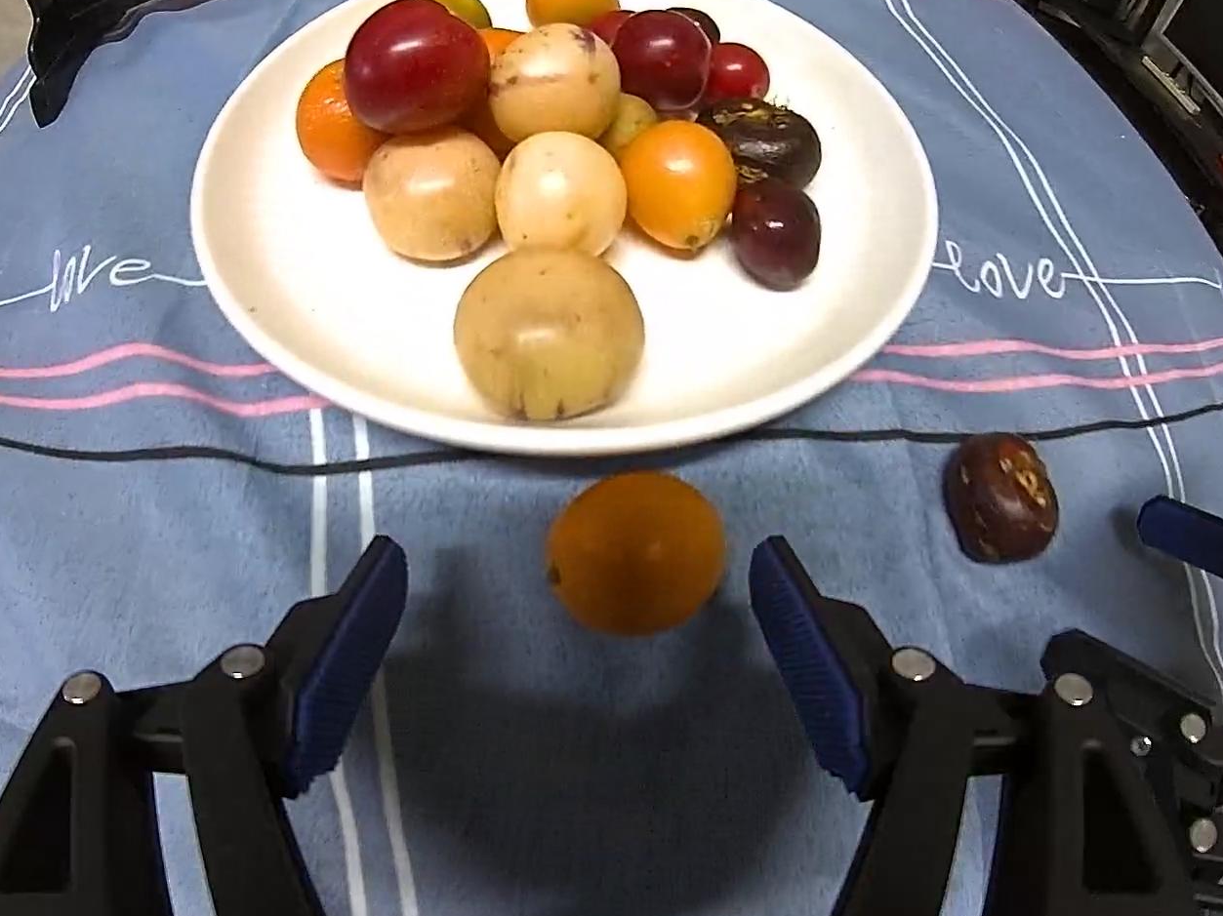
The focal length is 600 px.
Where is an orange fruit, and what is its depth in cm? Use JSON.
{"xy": [637, 549], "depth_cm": 11.8}
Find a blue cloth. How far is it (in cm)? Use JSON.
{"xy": [562, 826], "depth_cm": 11.3}
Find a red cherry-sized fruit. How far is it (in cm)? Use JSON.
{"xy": [416, 64], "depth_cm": 13.8}
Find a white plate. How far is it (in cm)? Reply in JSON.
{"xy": [350, 320], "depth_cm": 16.4}
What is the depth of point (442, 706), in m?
0.126
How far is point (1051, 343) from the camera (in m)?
0.179
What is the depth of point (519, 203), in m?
0.151
